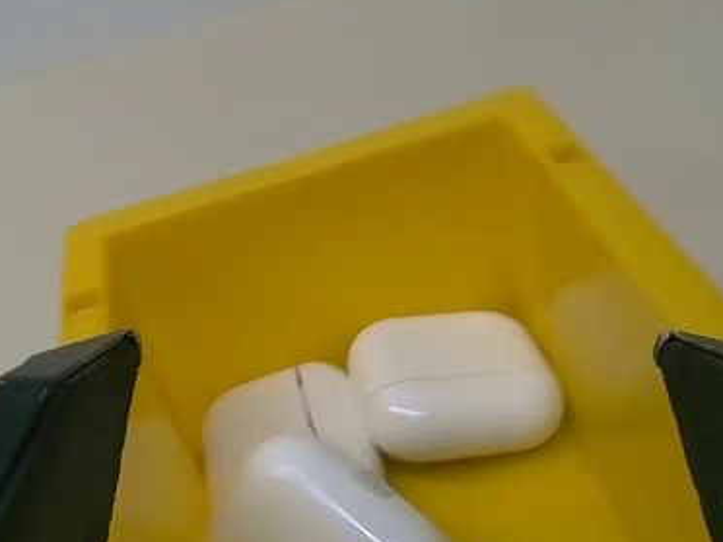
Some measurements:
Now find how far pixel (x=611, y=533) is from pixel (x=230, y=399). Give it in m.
Close to 0.096 m.

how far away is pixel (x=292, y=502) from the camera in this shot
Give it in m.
About 0.149 m.

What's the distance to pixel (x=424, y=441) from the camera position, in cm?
I'd say 17.4 cm.

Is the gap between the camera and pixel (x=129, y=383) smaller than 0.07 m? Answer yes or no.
no

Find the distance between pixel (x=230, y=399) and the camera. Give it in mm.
Roughly 193 mm.

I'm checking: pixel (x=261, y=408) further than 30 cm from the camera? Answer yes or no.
no

